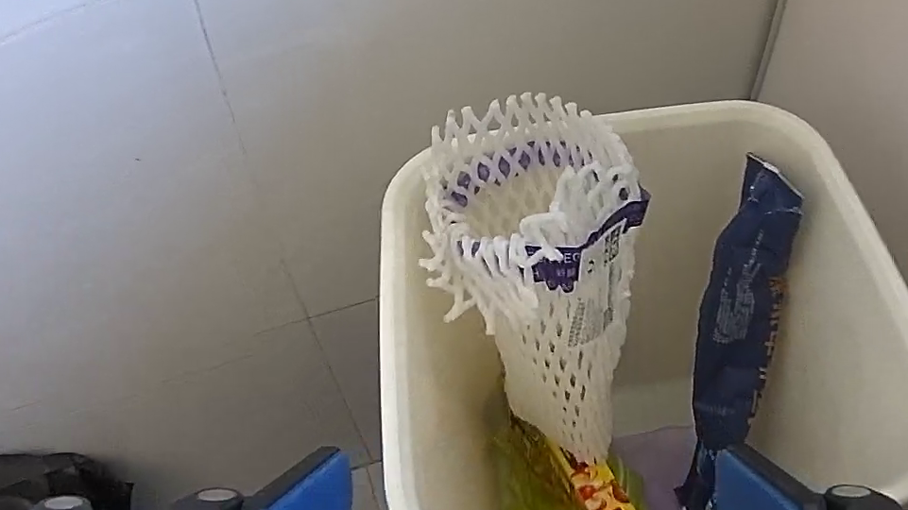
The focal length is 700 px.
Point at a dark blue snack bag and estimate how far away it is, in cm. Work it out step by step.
Position in the image: (736, 318)
Endpoints: (697, 337), (772, 353)
Apparent size = sqrt((772 - 697)^2 + (353 - 337)^2) = 77 px
Physical size: about 3.9 cm
Distance from the camera = focal length * physical size / apparent size = 700 * 3.9 / 77 = 35.5 cm
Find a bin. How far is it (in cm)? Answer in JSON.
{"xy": [857, 403], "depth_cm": 26.6}
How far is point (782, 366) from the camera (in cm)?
34.5
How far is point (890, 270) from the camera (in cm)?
24.6
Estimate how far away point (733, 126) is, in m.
0.311
